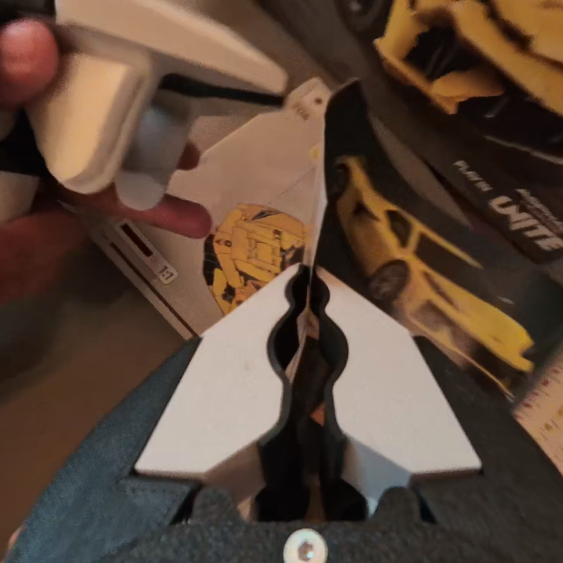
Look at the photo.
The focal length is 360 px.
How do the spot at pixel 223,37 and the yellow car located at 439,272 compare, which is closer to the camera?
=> spot at pixel 223,37
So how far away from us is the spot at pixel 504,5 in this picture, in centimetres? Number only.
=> 17.3
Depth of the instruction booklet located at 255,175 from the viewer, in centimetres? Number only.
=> 25.1
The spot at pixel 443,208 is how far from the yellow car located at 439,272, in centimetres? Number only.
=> 6.2
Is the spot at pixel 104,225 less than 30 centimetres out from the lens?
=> yes
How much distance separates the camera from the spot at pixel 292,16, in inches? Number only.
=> 10.6
